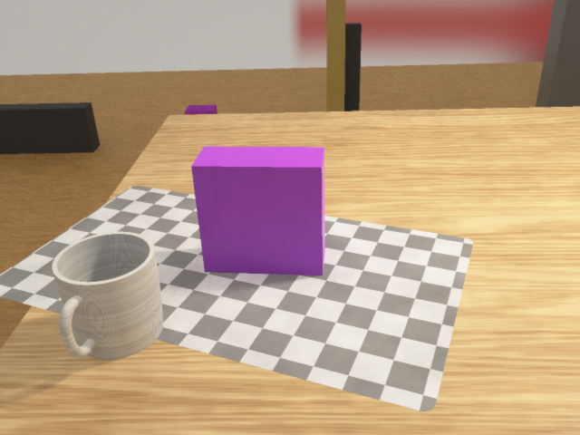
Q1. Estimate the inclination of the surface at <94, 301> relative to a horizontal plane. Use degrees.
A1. 89 degrees

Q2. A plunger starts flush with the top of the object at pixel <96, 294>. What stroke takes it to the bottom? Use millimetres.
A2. 82 mm

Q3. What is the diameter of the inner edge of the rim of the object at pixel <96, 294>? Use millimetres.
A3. 85 mm

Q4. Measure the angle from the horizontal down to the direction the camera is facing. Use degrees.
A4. 28 degrees

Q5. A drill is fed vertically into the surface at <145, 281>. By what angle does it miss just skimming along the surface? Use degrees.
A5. 1 degree

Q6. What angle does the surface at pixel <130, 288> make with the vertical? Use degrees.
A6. 1 degree

